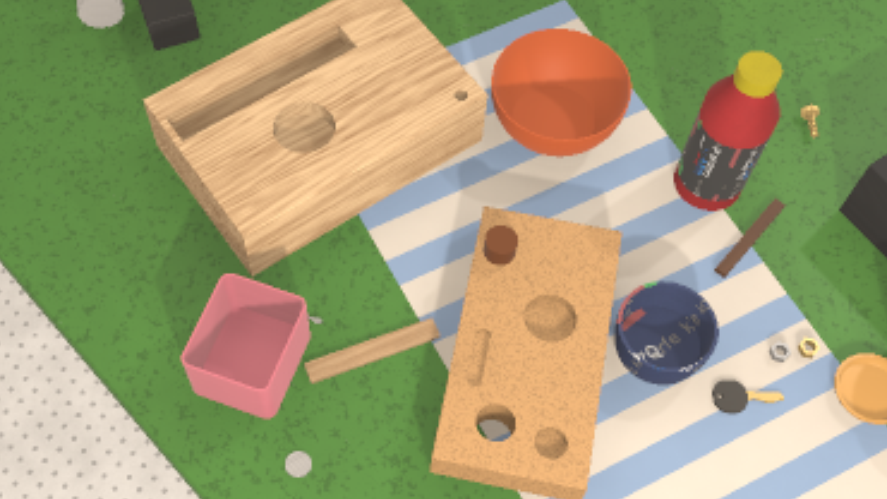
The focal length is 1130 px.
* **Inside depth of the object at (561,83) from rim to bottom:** 4.7 cm
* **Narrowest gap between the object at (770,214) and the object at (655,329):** 4.5 cm
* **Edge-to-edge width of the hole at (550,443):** 2.3 cm
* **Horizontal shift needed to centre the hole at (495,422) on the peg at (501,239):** 13.5 cm
